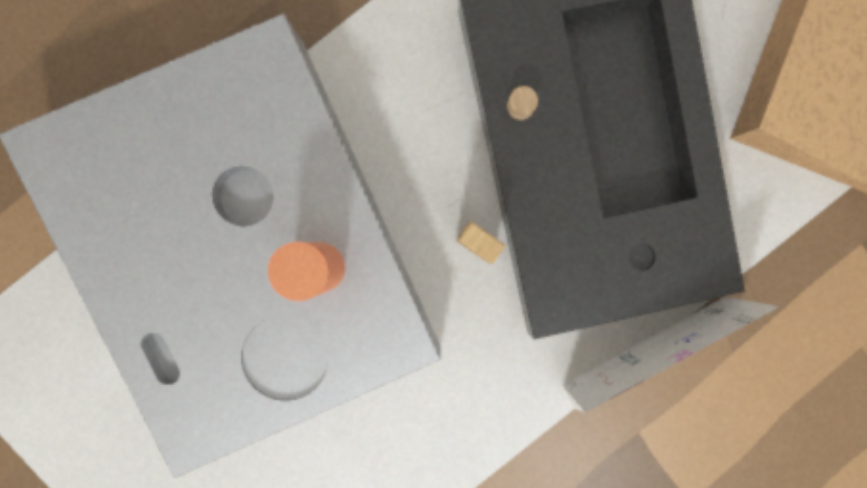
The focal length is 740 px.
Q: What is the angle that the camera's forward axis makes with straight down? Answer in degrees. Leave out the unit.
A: 1
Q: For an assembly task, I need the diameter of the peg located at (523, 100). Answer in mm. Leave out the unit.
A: 12
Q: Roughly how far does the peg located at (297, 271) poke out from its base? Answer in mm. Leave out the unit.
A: 48
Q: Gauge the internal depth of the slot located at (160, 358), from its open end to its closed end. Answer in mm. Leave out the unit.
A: 9
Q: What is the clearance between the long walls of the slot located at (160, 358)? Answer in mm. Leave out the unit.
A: 10
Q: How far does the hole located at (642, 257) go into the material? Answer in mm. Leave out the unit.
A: 4
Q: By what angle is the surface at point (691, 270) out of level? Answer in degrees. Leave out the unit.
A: 0
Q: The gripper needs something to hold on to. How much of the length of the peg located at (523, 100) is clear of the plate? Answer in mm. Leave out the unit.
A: 12
